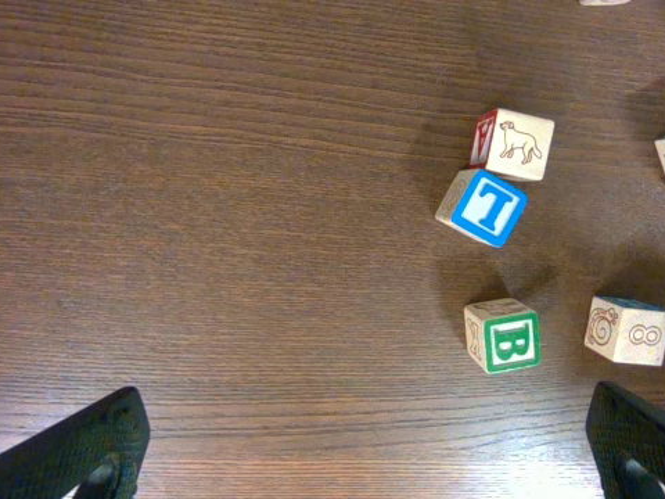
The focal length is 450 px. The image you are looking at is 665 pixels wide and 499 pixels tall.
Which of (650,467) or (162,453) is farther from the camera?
(162,453)

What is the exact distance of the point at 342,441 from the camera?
26.3 cm

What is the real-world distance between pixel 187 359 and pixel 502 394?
0.602 feet

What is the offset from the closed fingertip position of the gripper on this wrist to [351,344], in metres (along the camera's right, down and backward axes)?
(0.004, 0.020, -0.161)

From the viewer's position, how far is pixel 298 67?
0.237m

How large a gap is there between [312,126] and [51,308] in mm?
168

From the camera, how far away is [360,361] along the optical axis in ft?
0.844

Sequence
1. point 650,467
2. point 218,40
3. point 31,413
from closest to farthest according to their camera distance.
1. point 650,467
2. point 218,40
3. point 31,413

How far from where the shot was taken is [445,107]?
0.240 m

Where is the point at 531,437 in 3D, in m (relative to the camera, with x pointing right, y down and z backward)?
(0.123, 0.116, -0.266)

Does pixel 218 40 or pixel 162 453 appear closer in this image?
pixel 218 40

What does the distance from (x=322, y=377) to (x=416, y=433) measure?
0.219 feet

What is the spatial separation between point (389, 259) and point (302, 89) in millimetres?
102

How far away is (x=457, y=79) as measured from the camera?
0.239 meters

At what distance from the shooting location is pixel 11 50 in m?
0.233

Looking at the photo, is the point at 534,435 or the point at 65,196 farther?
the point at 534,435

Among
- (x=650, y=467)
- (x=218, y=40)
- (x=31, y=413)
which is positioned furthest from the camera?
(x=31, y=413)

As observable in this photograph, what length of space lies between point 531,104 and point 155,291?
23.0cm

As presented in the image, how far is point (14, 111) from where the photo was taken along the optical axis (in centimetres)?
23.7

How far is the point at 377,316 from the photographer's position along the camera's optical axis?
25.4 cm

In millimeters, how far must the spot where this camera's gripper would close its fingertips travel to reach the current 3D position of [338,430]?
182

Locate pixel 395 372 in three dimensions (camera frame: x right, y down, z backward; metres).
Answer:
(0.037, 0.071, -0.259)

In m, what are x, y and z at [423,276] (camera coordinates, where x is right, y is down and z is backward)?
(0.052, 0.015, -0.252)

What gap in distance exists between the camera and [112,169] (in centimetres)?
24.1

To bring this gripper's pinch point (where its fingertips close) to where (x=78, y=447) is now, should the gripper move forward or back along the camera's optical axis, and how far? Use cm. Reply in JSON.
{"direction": "back", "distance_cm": 1.8}

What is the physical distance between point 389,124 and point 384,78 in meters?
0.024

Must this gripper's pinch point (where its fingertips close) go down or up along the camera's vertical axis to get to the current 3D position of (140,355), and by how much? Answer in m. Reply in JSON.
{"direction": "down", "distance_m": 0.024}
